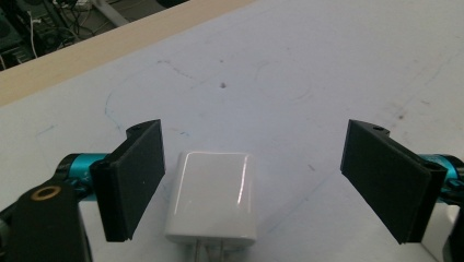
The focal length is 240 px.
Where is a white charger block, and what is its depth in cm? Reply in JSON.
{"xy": [211, 213], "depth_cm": 11.6}
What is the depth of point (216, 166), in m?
0.131
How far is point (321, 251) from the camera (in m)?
0.132
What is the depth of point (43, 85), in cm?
21.8
